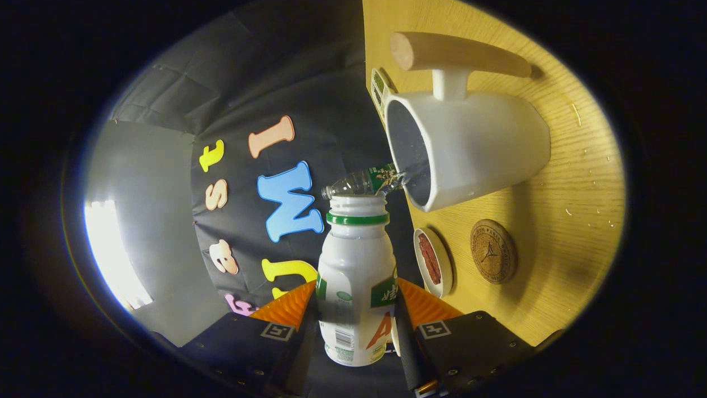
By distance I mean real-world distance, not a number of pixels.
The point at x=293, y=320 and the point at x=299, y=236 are 0.762 m apart.
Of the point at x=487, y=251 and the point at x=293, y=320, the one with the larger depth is the point at x=487, y=251.
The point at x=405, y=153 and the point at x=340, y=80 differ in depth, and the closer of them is the point at x=405, y=153.
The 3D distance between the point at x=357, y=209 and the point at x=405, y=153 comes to 0.057 m.
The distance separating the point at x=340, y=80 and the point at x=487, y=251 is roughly 1.067 m.
